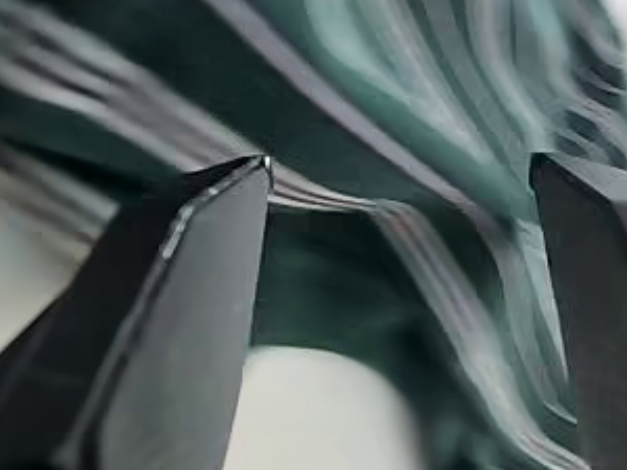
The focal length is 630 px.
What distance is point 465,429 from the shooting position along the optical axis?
22.8cm

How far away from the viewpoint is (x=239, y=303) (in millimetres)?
87

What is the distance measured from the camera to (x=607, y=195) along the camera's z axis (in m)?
0.070

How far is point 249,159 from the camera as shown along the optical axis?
88 millimetres

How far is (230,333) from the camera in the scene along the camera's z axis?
0.085 m

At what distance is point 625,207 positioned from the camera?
0.220 feet
